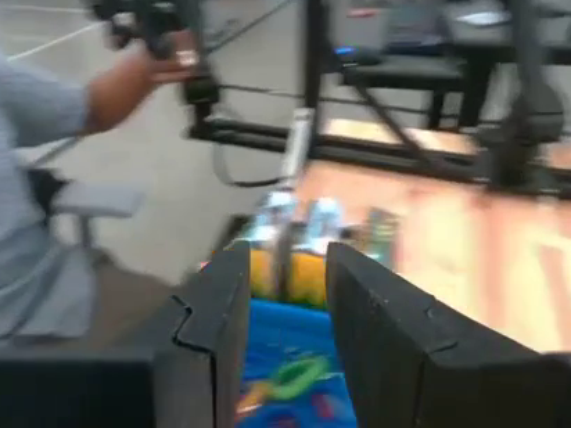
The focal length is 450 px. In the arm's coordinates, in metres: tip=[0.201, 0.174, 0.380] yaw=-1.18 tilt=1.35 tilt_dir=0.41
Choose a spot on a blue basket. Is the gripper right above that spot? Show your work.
Blue basket: pixel (291, 335)
Going straight down, the gripper lands: below the image
Gap right in the image: about 0.006 m
Gap up in the image: about 0.157 m
Image right, in the arm's axes = (cos(yaw), sin(yaw)) = (cos(-1.18), sin(-1.18)) = (0.381, -0.925)
Image up, in the arm's axes = (-sin(yaw), cos(yaw)) = (0.925, 0.381)
Move = gap right * image right + gap up * image up = 0.006 * (0.381, -0.925) + 0.157 * (0.925, 0.381) = (0.148, 0.054) m
New position = tip + move = (0.201, 0.174) + (0.148, 0.054) = (0.349, 0.228) m
Distance to move = sqrt(0.148^2 + 0.054^2) = 0.158 m
Lined up (within 0.02 m)? 0.158 >= 0.02, so no
